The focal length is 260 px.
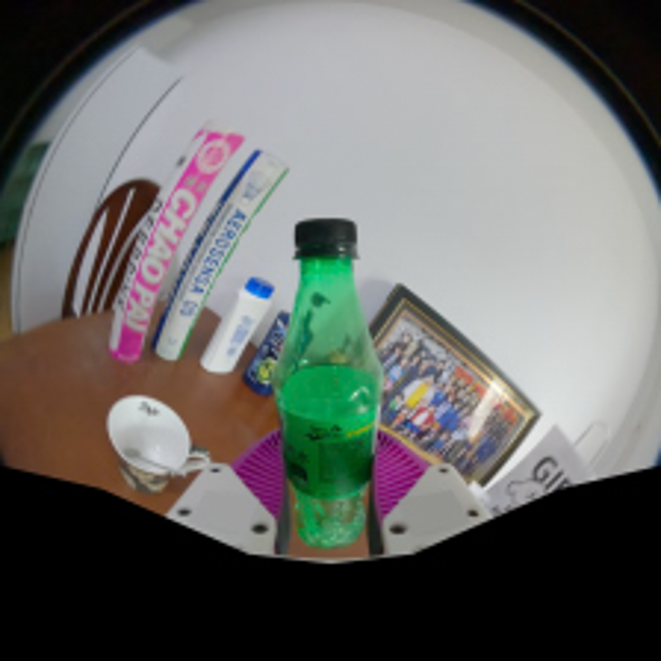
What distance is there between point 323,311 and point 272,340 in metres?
0.402

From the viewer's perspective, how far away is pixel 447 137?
1.661 feet

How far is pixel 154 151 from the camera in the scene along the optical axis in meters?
0.564

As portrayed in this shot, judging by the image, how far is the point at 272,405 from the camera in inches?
20.26

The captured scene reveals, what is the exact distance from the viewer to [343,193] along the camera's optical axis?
582mm

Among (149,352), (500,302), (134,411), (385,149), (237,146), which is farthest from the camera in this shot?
(500,302)

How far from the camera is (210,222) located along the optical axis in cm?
33.6

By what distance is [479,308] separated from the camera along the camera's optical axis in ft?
1.948

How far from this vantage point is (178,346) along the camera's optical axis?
0.411 metres

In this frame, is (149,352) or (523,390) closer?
(149,352)

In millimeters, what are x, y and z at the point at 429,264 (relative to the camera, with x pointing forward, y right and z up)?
(591, 242, 161)

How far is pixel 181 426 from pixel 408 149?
2.459 ft

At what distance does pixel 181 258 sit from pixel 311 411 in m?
0.753

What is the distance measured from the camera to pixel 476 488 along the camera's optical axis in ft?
1.448

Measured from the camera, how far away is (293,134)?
1.826ft

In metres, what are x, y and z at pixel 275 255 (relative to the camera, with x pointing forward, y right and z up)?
(0.633, -0.141, 0.190)

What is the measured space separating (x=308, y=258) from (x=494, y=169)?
74.9 cm

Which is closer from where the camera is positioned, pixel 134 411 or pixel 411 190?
pixel 134 411

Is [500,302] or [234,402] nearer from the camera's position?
[234,402]

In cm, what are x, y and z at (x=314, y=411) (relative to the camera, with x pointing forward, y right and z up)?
(9.8, -0.7, -3.2)

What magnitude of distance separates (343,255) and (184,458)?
237 mm

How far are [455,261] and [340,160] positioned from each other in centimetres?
39.1

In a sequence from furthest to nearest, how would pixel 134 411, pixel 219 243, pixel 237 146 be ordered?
pixel 219 243 > pixel 237 146 > pixel 134 411
